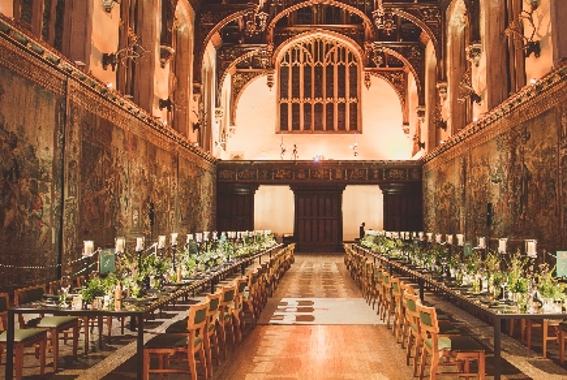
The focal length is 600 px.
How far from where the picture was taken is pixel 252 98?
110 feet

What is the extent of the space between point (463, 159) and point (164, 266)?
530 inches

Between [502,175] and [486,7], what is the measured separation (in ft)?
19.2

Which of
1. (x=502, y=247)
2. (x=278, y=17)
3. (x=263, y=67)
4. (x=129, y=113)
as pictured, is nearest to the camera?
(x=502, y=247)

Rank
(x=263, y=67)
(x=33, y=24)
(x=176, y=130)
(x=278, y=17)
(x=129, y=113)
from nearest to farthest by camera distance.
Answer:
(x=33, y=24) < (x=129, y=113) < (x=176, y=130) < (x=278, y=17) < (x=263, y=67)

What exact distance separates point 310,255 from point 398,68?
35.3 ft

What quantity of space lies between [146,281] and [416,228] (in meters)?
22.7

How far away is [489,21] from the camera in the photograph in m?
17.7

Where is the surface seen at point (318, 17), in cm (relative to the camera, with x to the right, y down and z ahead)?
(179, -875, 3006)

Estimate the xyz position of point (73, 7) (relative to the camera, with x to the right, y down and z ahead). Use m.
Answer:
(-4.69, -4.10, 13.51)

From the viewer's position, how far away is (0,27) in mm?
9352

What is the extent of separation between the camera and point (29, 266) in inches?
418

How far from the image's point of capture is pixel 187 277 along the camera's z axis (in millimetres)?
9522

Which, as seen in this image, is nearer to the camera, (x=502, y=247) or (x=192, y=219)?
(x=502, y=247)

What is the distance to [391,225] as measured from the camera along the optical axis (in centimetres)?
2896

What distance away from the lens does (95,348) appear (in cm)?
785

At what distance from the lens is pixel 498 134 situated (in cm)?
1562

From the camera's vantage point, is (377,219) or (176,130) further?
(377,219)

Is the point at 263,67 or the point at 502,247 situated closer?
the point at 502,247

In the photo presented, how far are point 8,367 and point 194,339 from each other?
65.1 inches

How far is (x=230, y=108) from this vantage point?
32653mm

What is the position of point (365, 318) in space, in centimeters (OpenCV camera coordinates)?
(143, 222, 1049)

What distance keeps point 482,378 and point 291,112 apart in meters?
28.5
